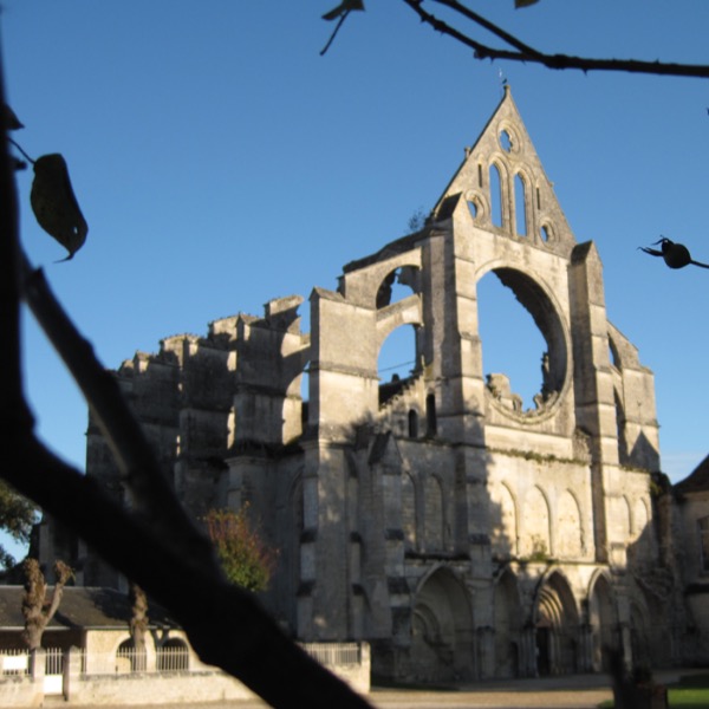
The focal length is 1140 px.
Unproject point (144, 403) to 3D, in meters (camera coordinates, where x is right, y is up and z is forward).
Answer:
(-7.81, -1.83, 42.25)

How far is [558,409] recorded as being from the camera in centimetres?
3794

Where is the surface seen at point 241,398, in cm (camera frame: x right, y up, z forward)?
(-354, -139, 3562)

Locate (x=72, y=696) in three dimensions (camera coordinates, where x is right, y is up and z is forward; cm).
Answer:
(-574, -697, 2312)

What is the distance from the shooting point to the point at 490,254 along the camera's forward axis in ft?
120

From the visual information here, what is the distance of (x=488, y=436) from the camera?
35.1 m

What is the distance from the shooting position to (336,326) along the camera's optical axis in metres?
32.0

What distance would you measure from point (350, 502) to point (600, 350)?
11997mm

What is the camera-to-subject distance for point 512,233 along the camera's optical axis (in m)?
37.9

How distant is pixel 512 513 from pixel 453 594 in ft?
12.0

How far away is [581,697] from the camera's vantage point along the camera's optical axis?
83.4 ft

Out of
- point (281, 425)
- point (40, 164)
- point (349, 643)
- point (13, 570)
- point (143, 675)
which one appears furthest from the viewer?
point (13, 570)

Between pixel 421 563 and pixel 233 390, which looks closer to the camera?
pixel 421 563

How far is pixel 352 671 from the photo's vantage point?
2722 cm

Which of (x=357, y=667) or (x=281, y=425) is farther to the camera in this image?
(x=281, y=425)

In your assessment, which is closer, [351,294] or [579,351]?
[351,294]

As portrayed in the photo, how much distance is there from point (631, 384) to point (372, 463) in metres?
14.6

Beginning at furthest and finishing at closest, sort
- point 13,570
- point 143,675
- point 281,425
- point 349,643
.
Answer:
point 13,570 → point 281,425 → point 349,643 → point 143,675

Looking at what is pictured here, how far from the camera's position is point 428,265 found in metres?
34.8

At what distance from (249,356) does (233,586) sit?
35147 millimetres

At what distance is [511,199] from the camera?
126ft

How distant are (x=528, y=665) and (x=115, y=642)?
12524mm

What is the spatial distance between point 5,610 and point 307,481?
335 inches
